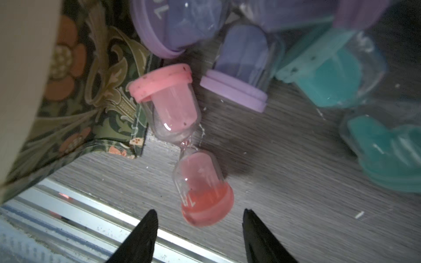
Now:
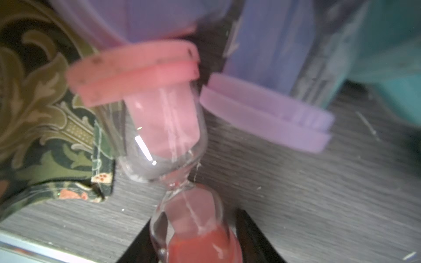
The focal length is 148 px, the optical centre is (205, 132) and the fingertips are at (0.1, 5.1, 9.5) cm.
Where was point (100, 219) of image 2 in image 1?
[130, 174]
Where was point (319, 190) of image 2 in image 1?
[287, 156]
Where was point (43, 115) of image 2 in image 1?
[110, 93]
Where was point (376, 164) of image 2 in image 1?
[325, 138]
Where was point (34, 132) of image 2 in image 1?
[104, 103]
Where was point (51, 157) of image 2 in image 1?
[108, 122]
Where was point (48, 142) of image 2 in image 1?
[108, 111]
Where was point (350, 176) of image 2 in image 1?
[308, 146]
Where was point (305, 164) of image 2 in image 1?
[276, 136]
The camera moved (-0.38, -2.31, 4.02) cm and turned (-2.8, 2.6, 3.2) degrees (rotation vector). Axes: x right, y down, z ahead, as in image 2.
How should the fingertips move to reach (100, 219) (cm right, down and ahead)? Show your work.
In image 1: (130, 174)
Lens distortion: small
Corrected for the turn = (130, 174) rotated by (2.8, -2.6, -3.2) degrees = (125, 172)
Shift in y = 172 - 219 = -47 px
Pixels from centre = 172 - 132 = 40 px
Depth = (focal length × move down - pixels from centre × move ahead) / shift = (148 × (-2.31) - 40 × 4.02) / (-47) = (-341.88 - 160.8) / (-47) = -502.68 / (-47) = 10.7 cm
Right of the camera ≈ -7.6 cm
Down from the camera ≈ 5.9 cm
Offset = (right, down, depth) - fingertips = (-7.6, 5.9, 10.7) - (0.1, 5.1, 9.5) = (-7.7, 0.8, 1.2) cm
Would the fingertips close on that exact spot? no
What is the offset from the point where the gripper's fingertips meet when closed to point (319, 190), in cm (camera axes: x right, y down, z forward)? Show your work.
In image 1: (287, 156)
Lens distortion: small
Corrected for the turn = (287, 156) rotated by (2.8, -2.6, -3.2) degrees = (279, 144)
Shift in y = 144 - 190 = -46 px
Pixels from centre = 144 - 132 = 12 px
Depth = (focal length × move down - pixels from centre × move ahead) / shift = (148 × (-2.31) - 12 × 4.02) / (-46) = (-341.88 - 48.24) / (-46) = -390.12 / (-46) = 8.5 cm
Right of the camera ≈ 6.6 cm
Down from the camera ≈ 3.1 cm
Offset = (right, down, depth) - fingertips = (6.6, 3.1, 8.5) - (0.1, 5.1, 9.5) = (6.5, -2.0, -1.0) cm
Would the fingertips close on that exact spot? no
